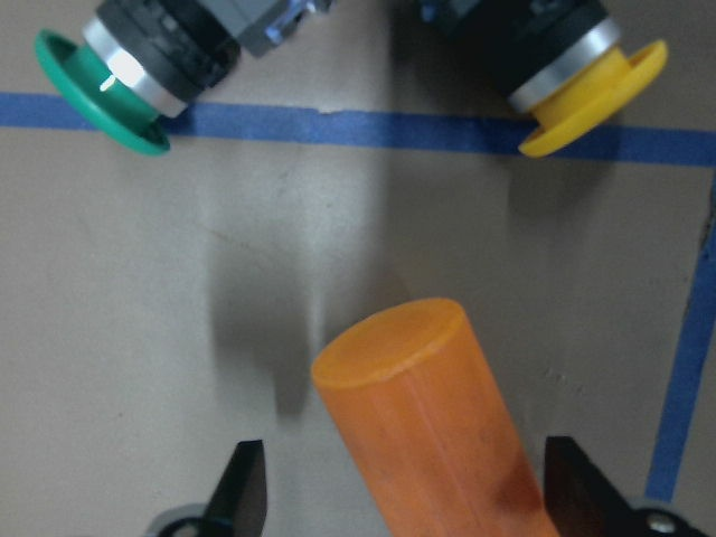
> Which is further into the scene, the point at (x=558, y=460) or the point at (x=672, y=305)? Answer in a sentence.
Of the point at (x=558, y=460) and the point at (x=672, y=305), the one with the larger depth is the point at (x=672, y=305).
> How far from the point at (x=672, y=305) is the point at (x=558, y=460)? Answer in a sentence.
Measured in 3D, the distance from the point at (x=558, y=460) to the point at (x=672, y=305) is 0.067 m.
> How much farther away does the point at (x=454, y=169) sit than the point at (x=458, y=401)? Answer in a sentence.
The point at (x=454, y=169) sits deeper in the scene than the point at (x=458, y=401), by 0.029 m.
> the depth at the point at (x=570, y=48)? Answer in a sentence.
From the viewpoint of this photo, the point at (x=570, y=48) is 0.113 m away.
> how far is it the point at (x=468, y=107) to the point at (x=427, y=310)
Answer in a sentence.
The distance separating the point at (x=468, y=107) and the point at (x=427, y=310) is roughly 0.058 m.
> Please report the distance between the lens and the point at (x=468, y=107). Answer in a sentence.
The camera sees the point at (x=468, y=107) at a depth of 0.146 m.
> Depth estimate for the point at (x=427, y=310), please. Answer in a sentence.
The distance between the camera and the point at (x=427, y=310) comes out to 0.141 m.
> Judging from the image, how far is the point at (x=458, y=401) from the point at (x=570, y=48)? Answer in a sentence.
The segment joining the point at (x=458, y=401) and the point at (x=570, y=48) has a length of 0.083 m.
